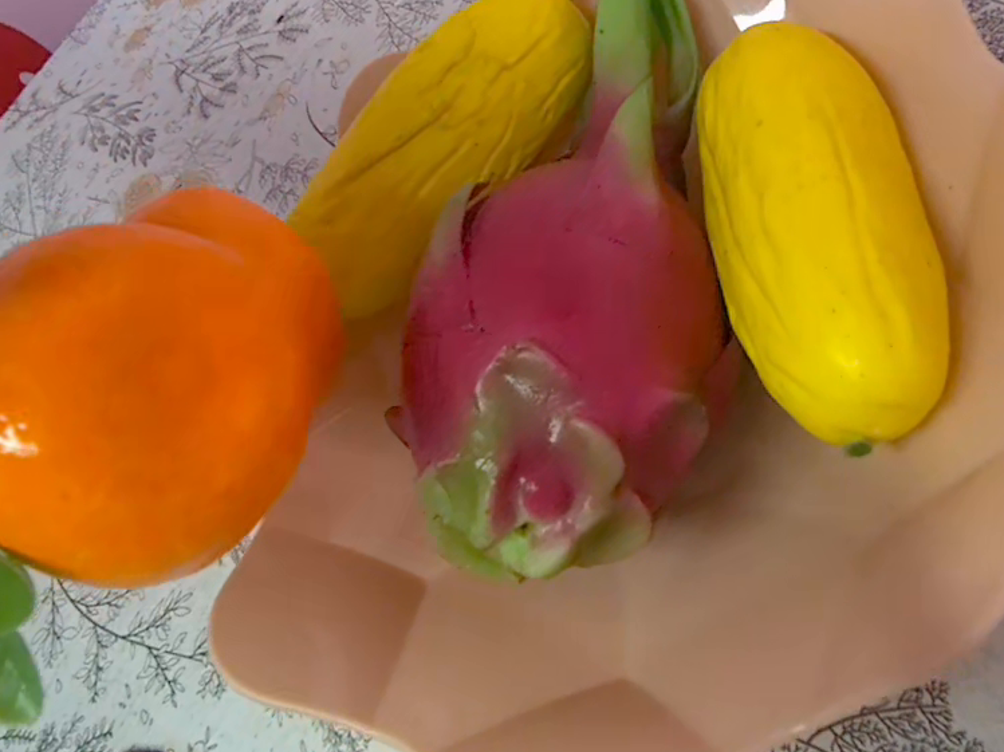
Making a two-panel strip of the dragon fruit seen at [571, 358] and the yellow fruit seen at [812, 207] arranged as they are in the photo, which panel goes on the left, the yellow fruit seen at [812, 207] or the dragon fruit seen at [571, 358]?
The dragon fruit
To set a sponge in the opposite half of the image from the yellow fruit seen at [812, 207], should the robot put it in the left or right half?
Left
